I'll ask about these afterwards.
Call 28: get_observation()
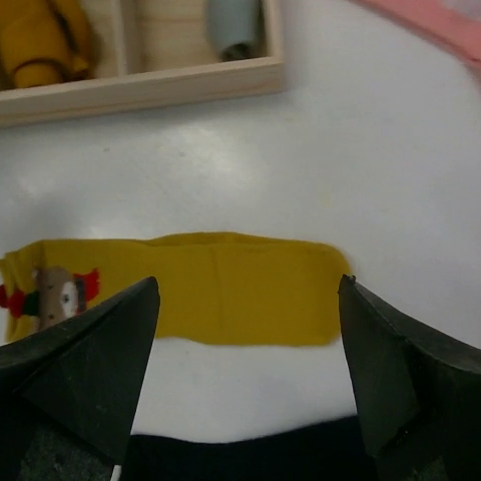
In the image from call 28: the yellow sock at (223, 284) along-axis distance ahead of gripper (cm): 8.7
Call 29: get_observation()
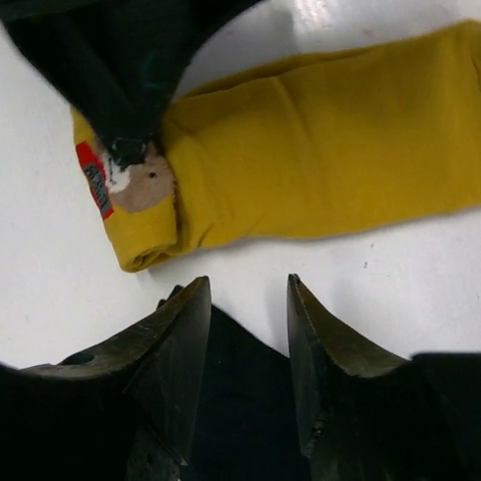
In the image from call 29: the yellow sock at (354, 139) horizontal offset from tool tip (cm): right 4.8
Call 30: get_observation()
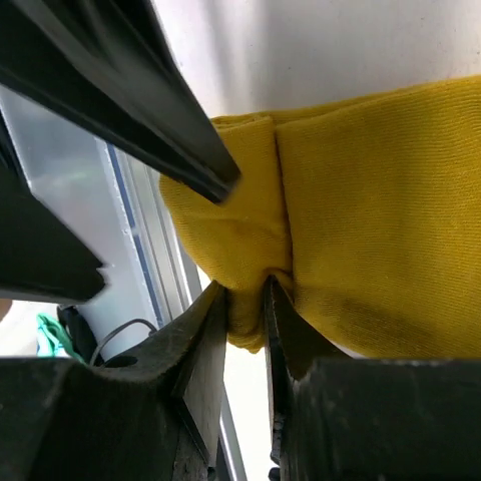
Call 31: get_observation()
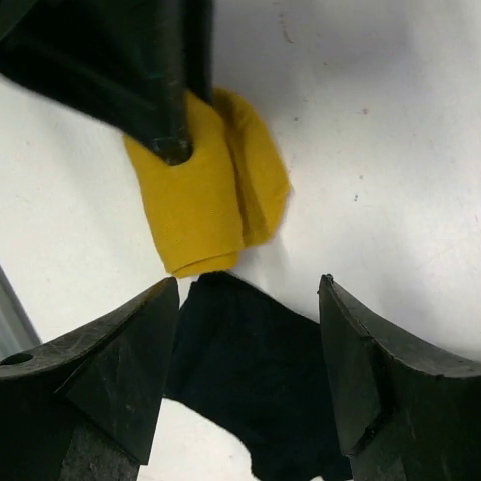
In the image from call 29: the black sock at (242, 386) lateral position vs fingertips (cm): left 0.3
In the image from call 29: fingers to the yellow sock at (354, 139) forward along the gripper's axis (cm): 6.9
